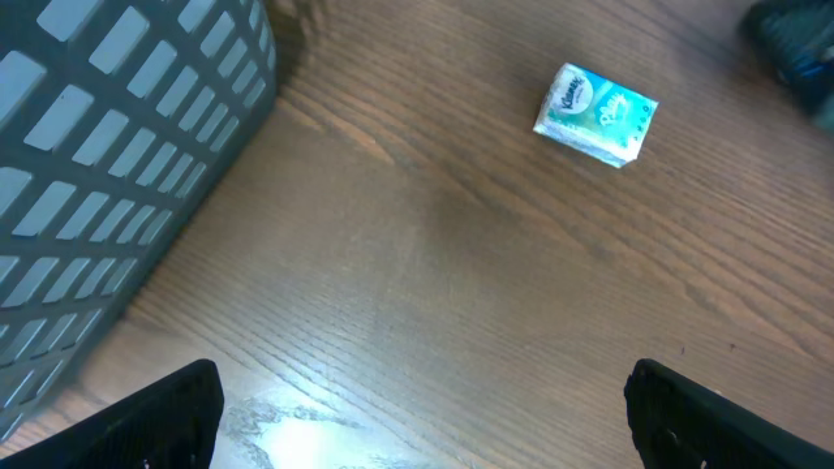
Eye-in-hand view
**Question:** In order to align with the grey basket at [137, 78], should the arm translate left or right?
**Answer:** Left

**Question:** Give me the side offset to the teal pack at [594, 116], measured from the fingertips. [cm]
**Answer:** Right 12.7 cm

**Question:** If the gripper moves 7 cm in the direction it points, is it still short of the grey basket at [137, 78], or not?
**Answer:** Yes

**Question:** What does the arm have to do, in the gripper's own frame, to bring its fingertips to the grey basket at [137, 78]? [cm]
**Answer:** Left 11.9 cm; up 5.4 cm; forward 11.7 cm

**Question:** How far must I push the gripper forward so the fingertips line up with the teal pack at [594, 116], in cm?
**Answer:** 24.2 cm

